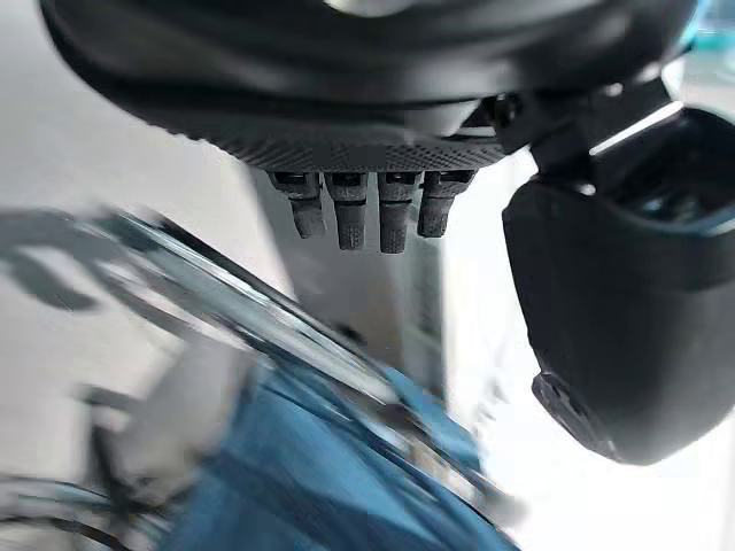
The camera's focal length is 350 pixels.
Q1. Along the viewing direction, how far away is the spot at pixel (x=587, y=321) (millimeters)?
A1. Roughly 65 millimeters.

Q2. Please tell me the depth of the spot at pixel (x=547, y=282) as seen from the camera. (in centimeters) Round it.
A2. Estimated at 7 centimeters.

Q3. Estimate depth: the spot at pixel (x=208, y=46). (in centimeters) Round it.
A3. Its depth is about 5 centimeters.

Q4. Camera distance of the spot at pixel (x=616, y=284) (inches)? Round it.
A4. Estimated at 2 inches.

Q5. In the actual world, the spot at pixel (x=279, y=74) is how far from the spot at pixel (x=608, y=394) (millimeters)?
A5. roughly 81 millimeters

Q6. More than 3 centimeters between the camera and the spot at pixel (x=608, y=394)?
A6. Yes

